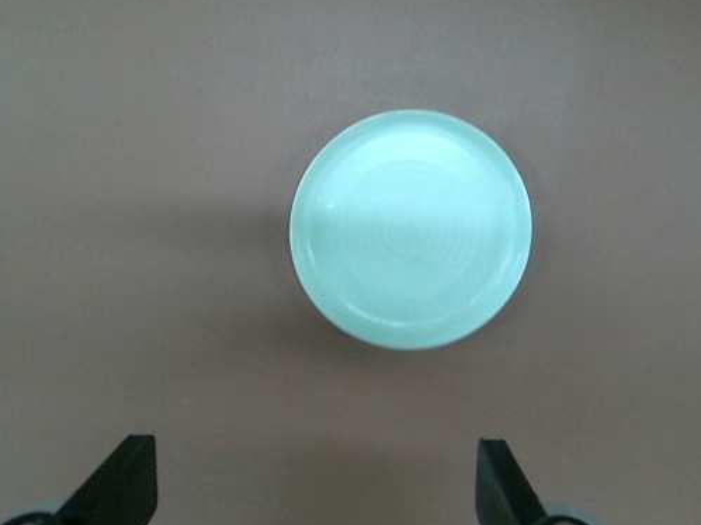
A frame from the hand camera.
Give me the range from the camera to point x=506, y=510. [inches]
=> About 4.7 in.
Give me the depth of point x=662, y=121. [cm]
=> About 40.7 cm.
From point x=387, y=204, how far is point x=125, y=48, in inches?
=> About 9.0 in.
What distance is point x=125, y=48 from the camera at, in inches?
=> About 15.8 in.
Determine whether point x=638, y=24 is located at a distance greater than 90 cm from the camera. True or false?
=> False.
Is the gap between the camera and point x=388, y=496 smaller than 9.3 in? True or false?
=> False.
